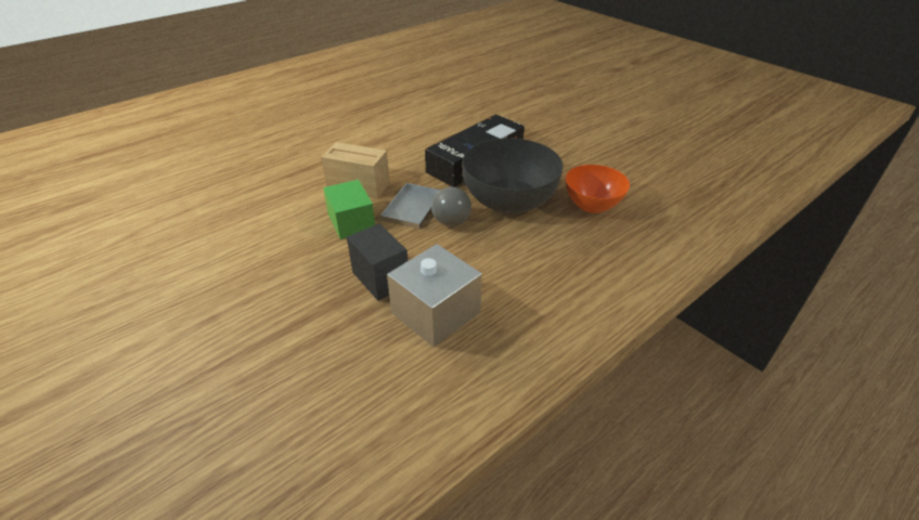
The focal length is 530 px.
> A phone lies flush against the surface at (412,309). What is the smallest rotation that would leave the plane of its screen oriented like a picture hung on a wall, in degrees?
around 0 degrees
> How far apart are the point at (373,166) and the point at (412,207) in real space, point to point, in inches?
around 3.3 inches
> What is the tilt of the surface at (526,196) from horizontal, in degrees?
around 84 degrees
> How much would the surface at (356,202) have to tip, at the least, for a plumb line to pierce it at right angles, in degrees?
around 2 degrees
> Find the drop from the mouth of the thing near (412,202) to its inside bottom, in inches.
around 0.3 inches
